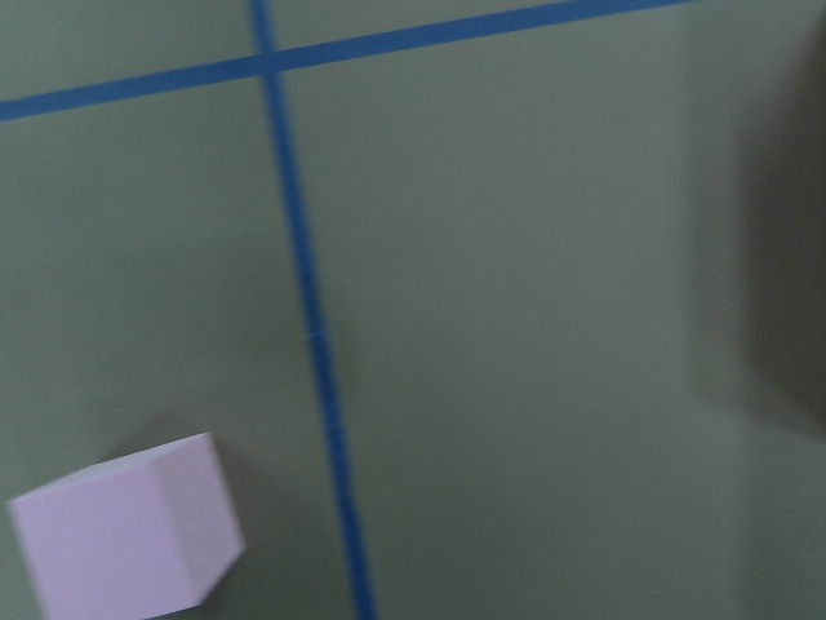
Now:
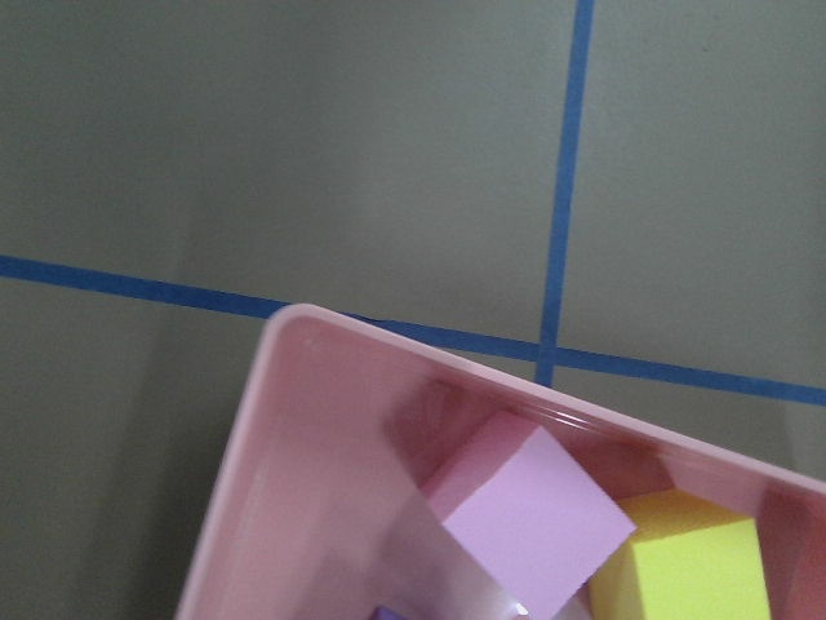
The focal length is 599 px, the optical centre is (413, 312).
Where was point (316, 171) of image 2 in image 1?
out of view
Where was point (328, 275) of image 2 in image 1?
out of view
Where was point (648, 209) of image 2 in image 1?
out of view
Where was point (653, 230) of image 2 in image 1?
out of view
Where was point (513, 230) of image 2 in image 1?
out of view
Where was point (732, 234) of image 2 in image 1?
out of view
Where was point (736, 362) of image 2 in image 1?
out of view
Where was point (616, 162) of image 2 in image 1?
out of view
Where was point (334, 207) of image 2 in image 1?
out of view
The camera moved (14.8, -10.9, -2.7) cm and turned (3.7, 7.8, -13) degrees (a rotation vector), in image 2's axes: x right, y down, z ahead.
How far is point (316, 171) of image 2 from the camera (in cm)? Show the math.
Match in image 1: out of view, so can't triangulate
Estimated depth ≈ 33.7 cm
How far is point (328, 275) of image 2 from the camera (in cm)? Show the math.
Match in image 1: out of view, so can't triangulate
Estimated depth ≈ 33.6 cm
